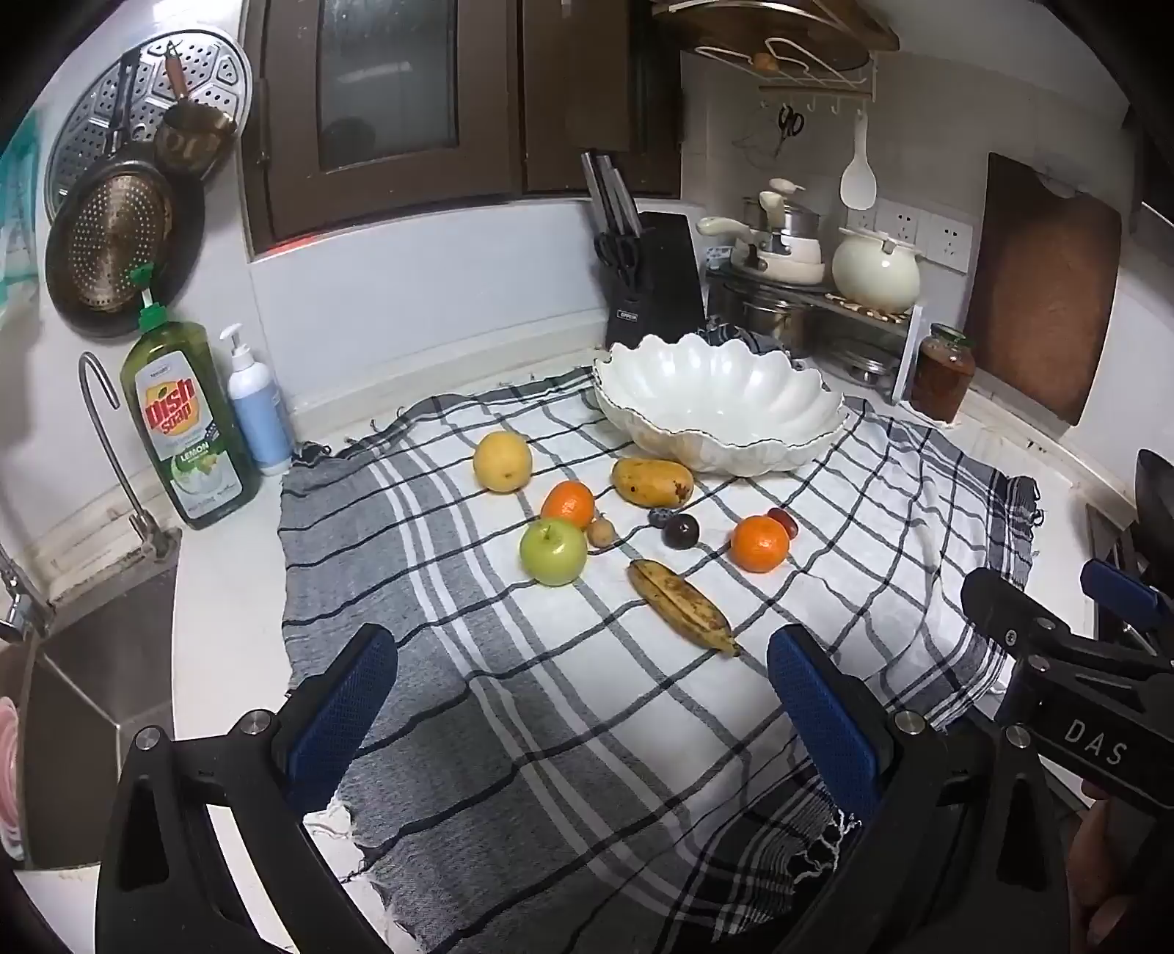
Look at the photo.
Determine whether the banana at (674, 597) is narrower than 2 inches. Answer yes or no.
yes

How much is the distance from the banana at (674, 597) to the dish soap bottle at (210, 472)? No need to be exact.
Best guess: 19 inches.

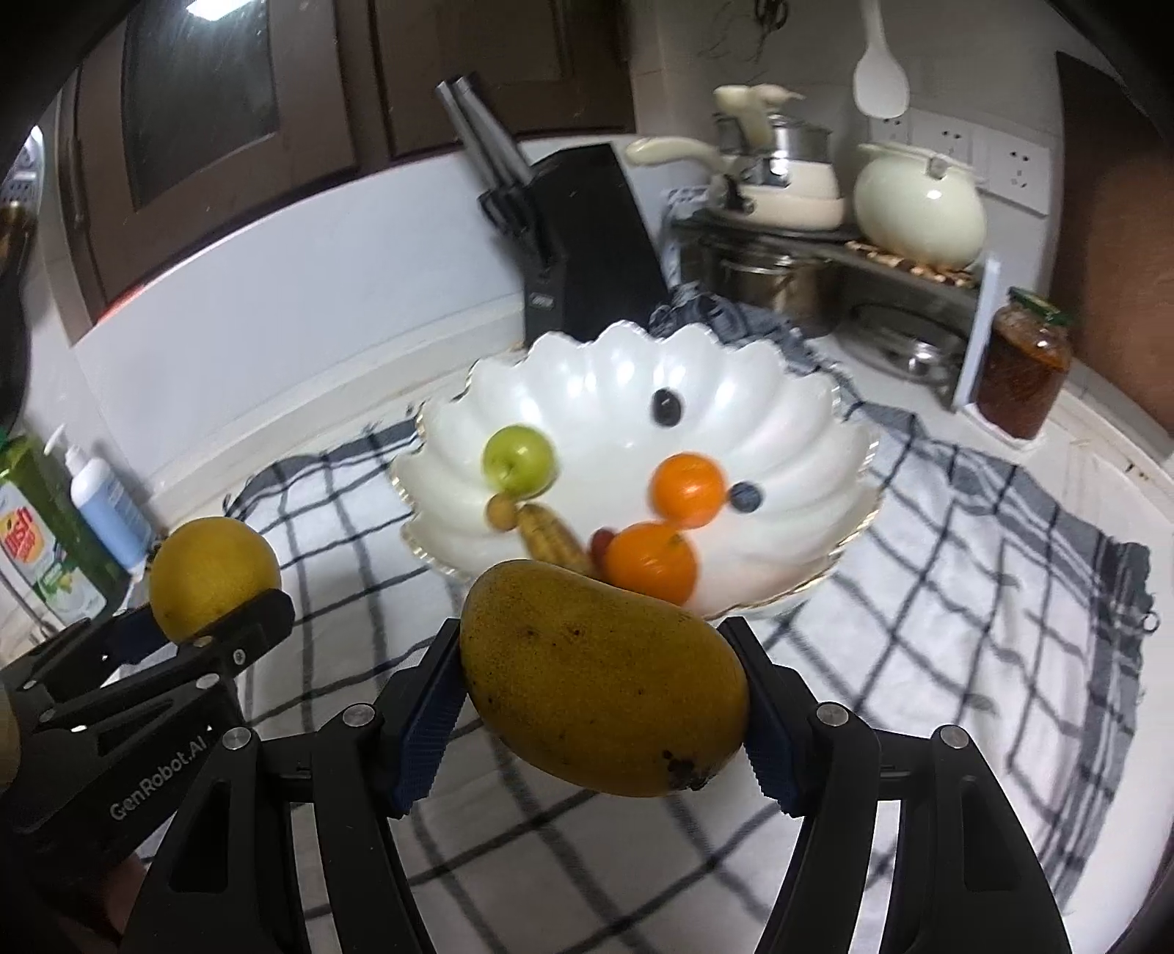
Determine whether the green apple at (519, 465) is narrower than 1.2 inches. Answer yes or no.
no

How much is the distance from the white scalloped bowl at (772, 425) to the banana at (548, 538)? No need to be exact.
Best guess: 7 inches.

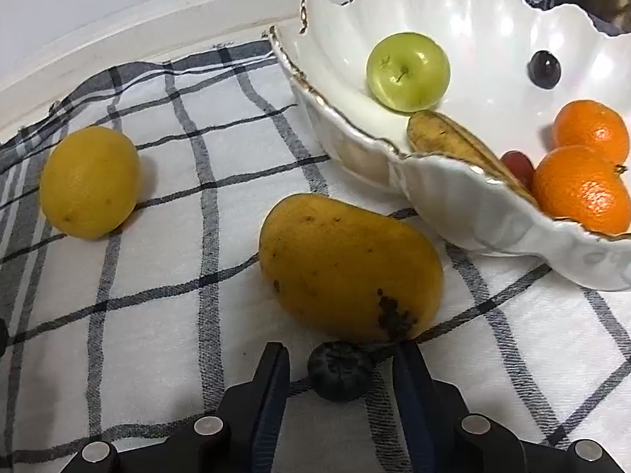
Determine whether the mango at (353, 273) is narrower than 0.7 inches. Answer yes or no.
no

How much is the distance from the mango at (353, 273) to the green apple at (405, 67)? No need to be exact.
Best guess: 5 inches.

